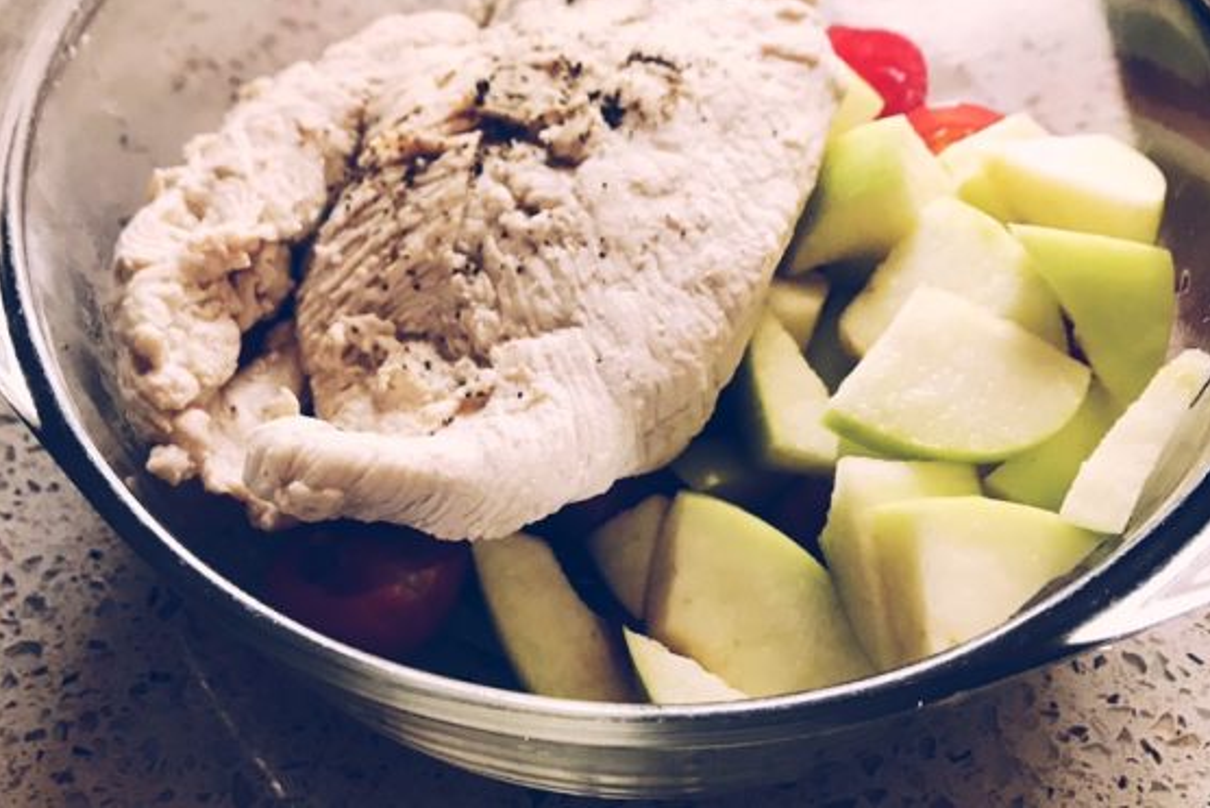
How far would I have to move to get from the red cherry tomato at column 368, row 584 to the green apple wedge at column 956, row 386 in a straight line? Estimated: 9.9 centimetres.
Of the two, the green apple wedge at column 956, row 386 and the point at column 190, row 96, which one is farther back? The point at column 190, row 96 lies farther out.
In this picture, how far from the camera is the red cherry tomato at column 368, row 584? The depth is 38.8 centimetres.
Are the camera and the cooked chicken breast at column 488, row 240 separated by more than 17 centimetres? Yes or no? yes
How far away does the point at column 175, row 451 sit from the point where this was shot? Around 39.3 centimetres.
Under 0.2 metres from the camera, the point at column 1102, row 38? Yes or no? no
